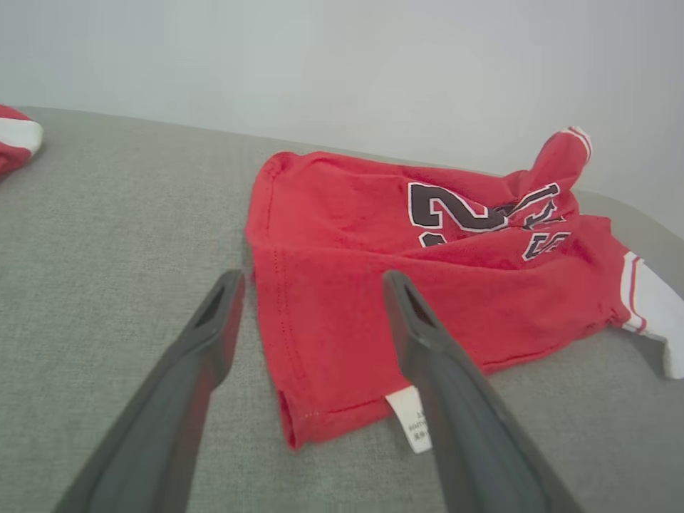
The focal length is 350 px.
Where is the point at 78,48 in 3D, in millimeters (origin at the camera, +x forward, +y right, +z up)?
(479, -399, 319)

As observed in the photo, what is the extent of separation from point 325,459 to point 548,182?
0.305m

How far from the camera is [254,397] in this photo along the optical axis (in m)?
0.169

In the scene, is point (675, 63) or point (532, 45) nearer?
point (532, 45)

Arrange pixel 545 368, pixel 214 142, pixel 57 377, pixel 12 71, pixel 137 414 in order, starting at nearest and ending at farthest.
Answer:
pixel 137 414 → pixel 57 377 → pixel 545 368 → pixel 214 142 → pixel 12 71

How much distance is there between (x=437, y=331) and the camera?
0.085 m

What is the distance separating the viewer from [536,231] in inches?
11.66

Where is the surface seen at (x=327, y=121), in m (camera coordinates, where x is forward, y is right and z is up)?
(0.636, -0.028, 0.246)

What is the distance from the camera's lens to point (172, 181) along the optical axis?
0.284 metres

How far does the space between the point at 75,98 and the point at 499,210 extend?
0.640 m

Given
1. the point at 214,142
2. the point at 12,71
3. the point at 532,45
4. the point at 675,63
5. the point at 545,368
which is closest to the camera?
the point at 545,368

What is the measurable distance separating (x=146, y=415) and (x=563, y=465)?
0.227m

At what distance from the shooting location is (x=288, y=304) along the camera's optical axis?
0.647 feet

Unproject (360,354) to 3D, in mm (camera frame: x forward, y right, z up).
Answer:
(198, 10, -56)

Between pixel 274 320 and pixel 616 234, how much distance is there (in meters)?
0.457

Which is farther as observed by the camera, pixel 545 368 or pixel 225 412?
pixel 545 368

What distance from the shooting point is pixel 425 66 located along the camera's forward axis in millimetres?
621

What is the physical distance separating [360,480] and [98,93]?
2.153 ft

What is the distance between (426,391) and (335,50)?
24.26 inches

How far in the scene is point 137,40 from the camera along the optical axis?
49.5 centimetres

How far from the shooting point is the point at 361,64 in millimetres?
596

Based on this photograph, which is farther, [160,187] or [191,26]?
[191,26]

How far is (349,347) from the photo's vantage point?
0.198 meters
